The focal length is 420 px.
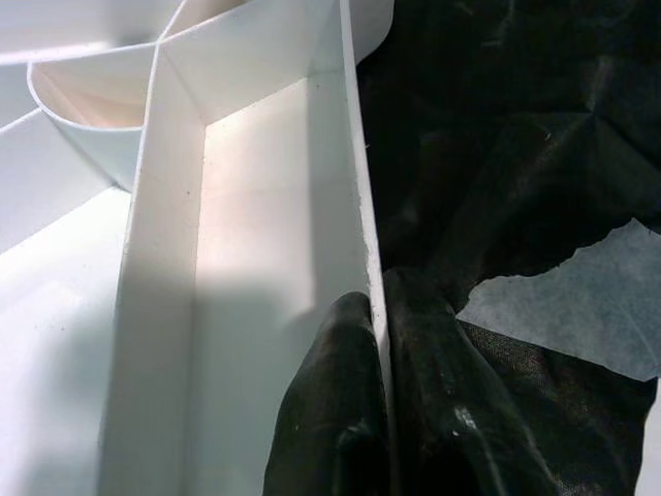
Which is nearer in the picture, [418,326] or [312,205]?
[418,326]

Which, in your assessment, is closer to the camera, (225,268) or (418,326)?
(418,326)

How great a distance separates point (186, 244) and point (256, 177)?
1.62 inches

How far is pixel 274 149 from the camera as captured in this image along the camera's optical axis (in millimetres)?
178

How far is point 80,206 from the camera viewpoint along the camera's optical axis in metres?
0.198

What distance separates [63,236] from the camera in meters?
0.191

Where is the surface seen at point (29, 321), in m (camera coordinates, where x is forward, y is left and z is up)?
(0.167, 0.122, -0.030)

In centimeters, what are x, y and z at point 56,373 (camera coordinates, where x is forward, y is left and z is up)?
(15.2, 10.2, -4.6)

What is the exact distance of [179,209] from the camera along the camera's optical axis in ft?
0.503

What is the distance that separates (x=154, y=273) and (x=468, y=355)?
9.8 cm

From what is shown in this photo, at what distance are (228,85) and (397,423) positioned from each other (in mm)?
165

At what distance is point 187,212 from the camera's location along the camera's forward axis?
0.522ft

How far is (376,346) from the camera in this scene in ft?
0.240

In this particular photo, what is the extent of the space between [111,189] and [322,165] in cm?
11.0

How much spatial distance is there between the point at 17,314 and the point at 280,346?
118 millimetres

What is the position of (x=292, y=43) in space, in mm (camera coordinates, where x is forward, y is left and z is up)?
(176, 18, 86)

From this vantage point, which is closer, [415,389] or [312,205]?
[415,389]

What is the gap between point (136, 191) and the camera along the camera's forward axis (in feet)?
0.423

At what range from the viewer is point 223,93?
0.620ft

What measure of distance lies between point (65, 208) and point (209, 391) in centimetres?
12.5

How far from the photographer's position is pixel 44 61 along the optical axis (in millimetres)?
180
